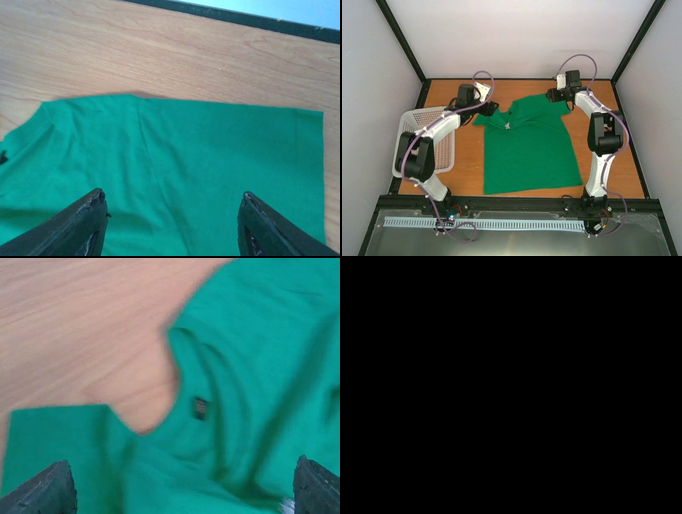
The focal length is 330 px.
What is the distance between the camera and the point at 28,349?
29.1cm

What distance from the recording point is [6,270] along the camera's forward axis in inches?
12.83

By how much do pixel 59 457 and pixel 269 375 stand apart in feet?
0.65

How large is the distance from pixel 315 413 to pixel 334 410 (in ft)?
0.07

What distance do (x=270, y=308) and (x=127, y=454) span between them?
8.49 inches

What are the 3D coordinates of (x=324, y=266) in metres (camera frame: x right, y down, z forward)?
(0.190, -0.147, 0.384)

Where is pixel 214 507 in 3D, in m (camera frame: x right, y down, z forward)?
(0.030, 0.082, 0.225)

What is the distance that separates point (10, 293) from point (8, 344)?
60 mm

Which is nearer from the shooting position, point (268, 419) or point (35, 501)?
point (35, 501)

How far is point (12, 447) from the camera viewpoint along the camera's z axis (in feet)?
0.82

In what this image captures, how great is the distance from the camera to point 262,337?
1.071ft

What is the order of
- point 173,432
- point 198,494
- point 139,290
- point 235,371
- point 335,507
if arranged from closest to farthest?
point 335,507, point 198,494, point 173,432, point 235,371, point 139,290

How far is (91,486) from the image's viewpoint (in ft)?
0.80

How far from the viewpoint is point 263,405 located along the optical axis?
29.3cm

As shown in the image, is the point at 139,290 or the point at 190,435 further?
the point at 139,290

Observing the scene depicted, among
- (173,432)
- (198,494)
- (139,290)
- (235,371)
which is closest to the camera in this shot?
(198,494)

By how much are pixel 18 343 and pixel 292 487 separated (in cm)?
26.5

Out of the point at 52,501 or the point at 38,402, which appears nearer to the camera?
the point at 52,501

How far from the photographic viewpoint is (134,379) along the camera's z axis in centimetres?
29.0

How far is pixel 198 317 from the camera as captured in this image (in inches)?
12.86

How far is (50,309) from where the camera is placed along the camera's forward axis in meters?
0.31

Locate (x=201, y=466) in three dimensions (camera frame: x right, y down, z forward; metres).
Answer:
(0.025, 0.063, 0.262)

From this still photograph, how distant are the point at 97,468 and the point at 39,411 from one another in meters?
0.07
